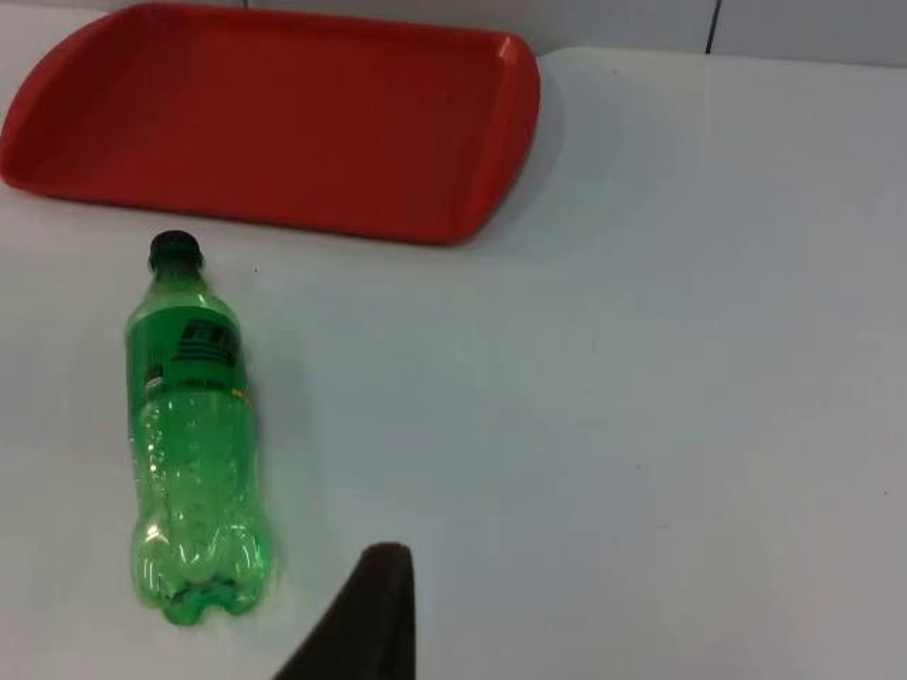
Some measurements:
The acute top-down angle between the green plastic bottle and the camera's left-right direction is 77 degrees.
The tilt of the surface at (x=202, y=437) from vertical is 69 degrees.
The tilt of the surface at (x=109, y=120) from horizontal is 1 degree.
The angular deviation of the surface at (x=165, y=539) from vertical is 64 degrees.
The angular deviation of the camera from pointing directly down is 41 degrees.
